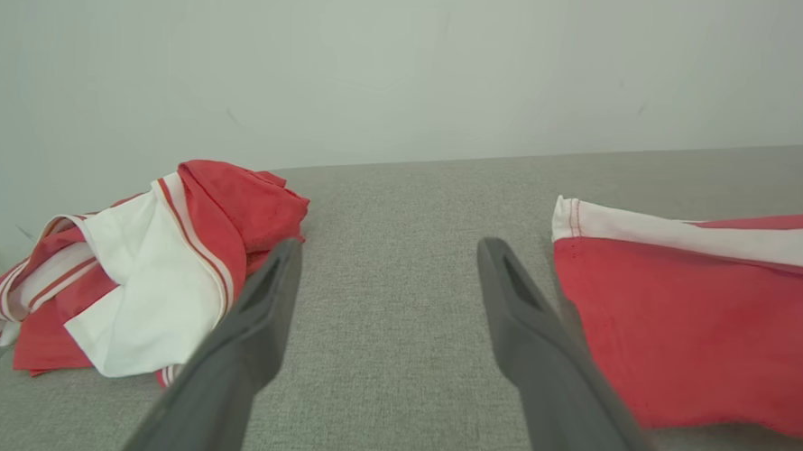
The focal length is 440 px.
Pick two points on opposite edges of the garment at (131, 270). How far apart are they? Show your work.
True span ≈ 18.6 cm
Opposite edges: (38, 374), (229, 164)
Apparent span = √((229 - 38)² + (374 - 164)²) = 284 px
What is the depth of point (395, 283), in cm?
29.7
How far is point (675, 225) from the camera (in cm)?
26.3
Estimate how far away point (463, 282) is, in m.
0.290
